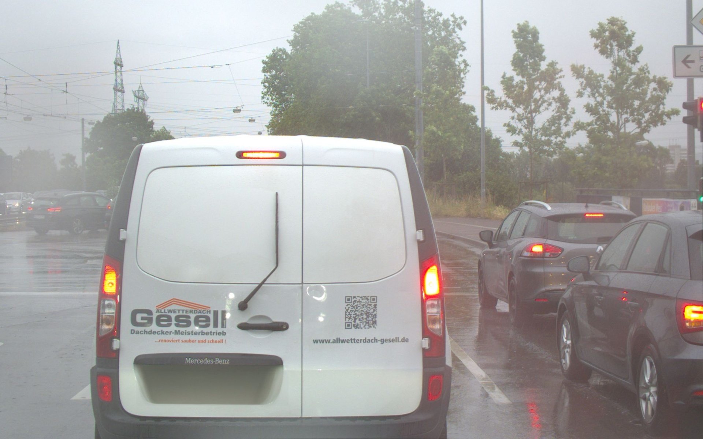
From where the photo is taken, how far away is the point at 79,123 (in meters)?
5.72

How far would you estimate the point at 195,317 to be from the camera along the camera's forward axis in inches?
228

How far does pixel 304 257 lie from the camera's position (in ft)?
19.0

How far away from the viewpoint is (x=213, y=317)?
5.76 meters

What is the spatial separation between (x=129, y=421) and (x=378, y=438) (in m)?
1.14

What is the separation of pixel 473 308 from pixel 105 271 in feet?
5.61

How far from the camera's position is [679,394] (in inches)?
290

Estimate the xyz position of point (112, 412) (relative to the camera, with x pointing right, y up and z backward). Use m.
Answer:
(-1.08, -0.90, -5.74)

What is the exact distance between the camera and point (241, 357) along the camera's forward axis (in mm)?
5750

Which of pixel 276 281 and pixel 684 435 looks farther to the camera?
pixel 684 435

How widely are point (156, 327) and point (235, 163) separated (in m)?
0.84

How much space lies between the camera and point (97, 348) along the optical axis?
5.92 meters

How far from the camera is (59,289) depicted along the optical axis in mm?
5759

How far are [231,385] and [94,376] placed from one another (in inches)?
25.1

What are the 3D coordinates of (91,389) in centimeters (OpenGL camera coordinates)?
(-119, -80, -577)

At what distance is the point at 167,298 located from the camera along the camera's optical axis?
5.76 m

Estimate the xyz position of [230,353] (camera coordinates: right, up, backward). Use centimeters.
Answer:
(-54, -63, -571)

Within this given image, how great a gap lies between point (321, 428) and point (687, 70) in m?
18.7

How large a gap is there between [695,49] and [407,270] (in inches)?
726

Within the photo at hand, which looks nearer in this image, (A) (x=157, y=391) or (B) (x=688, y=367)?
(A) (x=157, y=391)

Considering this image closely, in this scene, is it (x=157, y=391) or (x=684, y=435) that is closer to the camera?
(x=157, y=391)
